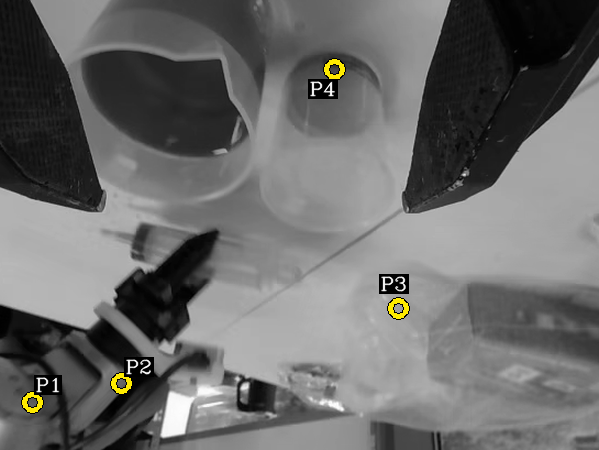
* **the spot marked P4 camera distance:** 24.8 cm
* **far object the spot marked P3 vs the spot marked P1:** the spot marked P3
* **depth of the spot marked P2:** 32.6 cm
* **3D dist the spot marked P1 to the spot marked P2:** 6.2 cm
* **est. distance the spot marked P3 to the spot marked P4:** 30.8 cm
